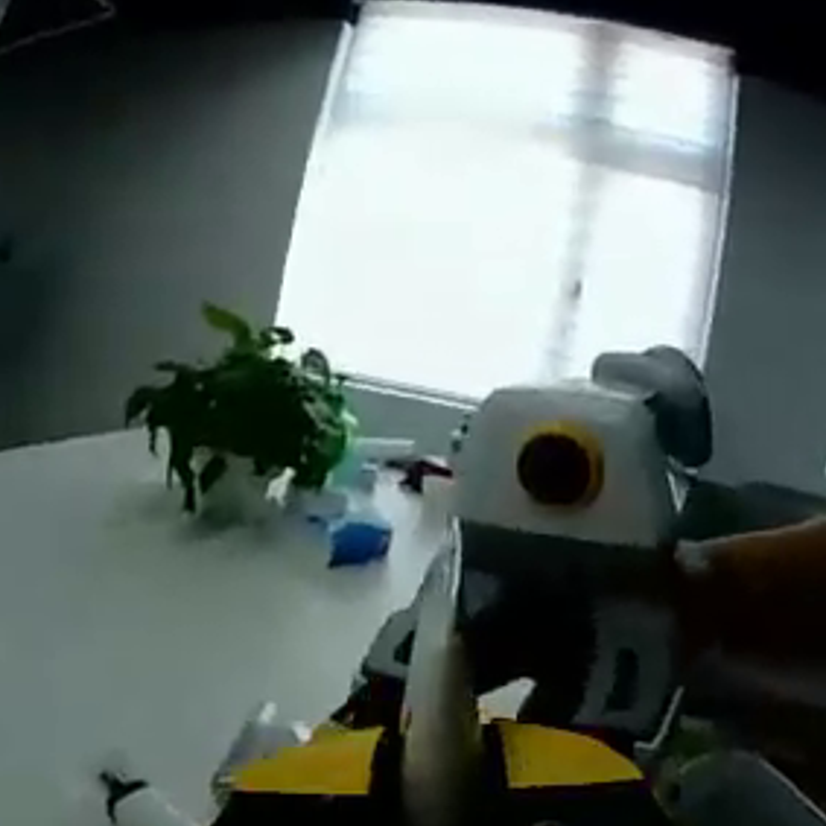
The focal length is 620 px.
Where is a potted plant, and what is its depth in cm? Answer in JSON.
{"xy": [252, 415], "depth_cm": 100.5}
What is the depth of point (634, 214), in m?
2.380
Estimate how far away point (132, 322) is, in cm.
274.3
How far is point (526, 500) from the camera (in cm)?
18.9
